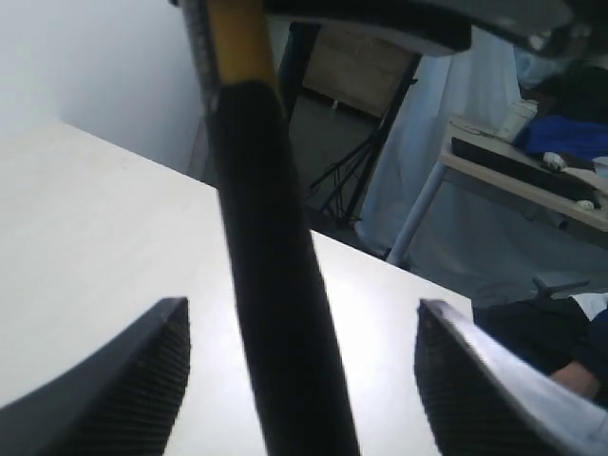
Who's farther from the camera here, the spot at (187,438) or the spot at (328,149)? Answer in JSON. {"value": "spot at (328,149)"}
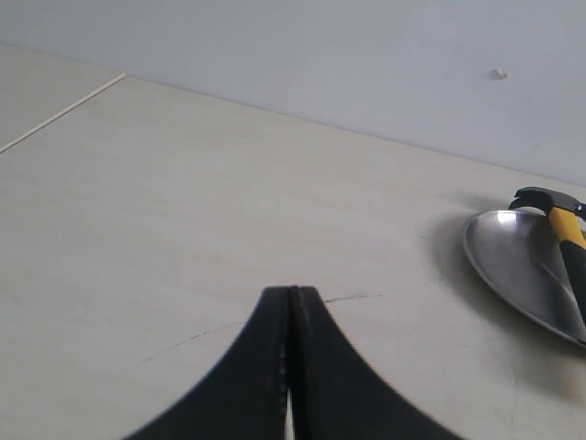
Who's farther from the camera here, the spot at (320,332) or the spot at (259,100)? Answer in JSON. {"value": "spot at (259,100)"}
